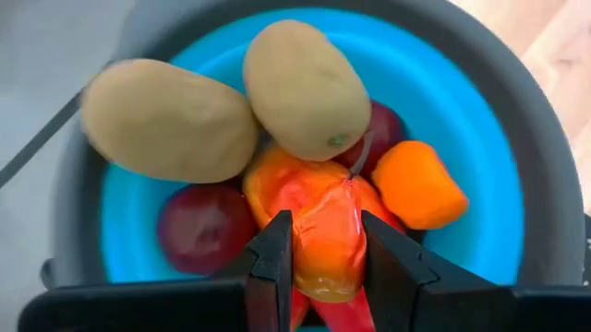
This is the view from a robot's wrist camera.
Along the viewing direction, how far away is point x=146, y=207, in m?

About 0.145 meters.

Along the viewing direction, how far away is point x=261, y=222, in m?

About 0.142 meters.

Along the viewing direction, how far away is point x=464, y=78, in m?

About 0.129 meters.

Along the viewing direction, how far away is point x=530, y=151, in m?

About 0.112 meters.

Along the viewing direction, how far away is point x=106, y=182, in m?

About 0.136 meters.

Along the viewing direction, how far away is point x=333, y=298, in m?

About 0.087 meters.

